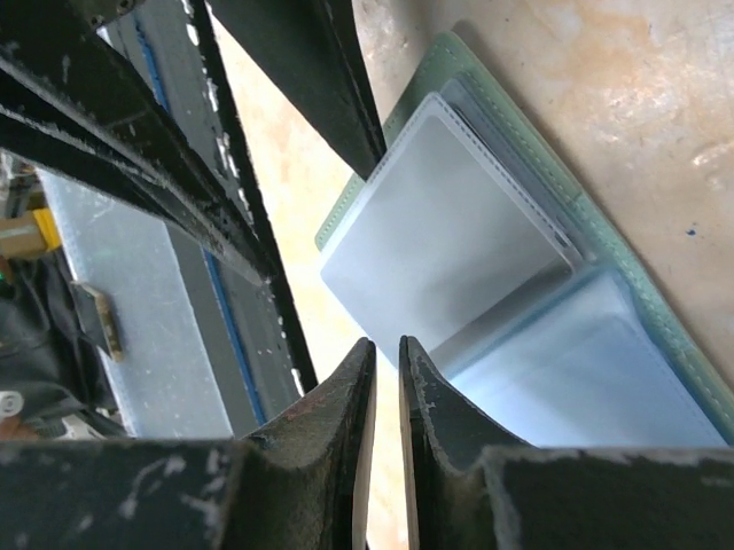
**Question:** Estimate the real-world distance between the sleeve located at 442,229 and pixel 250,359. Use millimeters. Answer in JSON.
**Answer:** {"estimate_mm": 204}

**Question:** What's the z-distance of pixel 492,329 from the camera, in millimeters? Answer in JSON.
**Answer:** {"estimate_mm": 145}

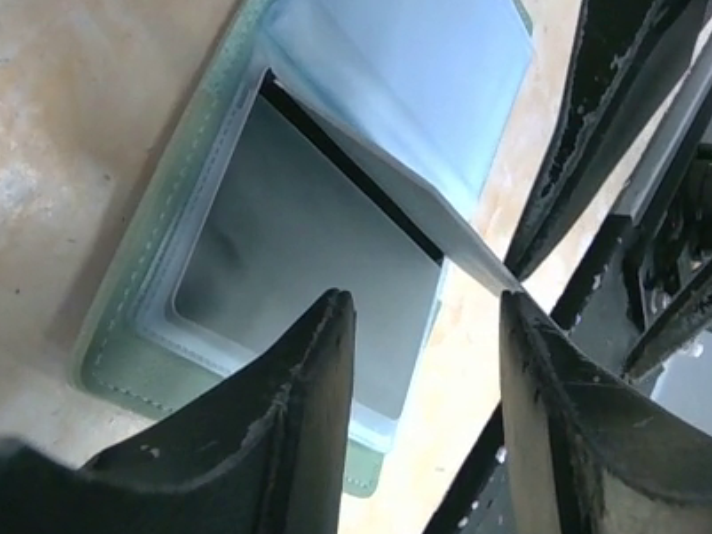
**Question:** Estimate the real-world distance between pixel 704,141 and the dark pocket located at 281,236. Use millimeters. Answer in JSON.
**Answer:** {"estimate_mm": 352}

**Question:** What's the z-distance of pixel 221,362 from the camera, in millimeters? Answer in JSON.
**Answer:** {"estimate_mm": 154}

